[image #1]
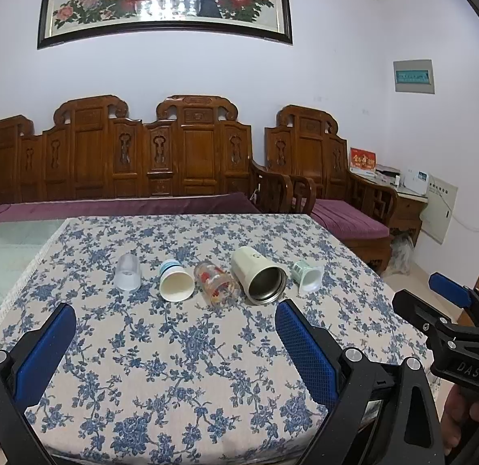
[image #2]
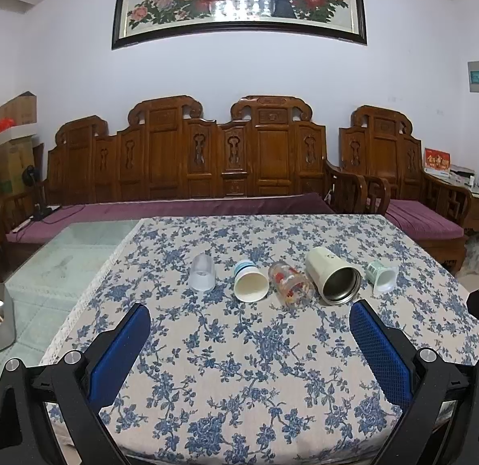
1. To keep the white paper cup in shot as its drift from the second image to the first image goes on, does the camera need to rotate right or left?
left
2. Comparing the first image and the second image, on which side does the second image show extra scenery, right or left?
left
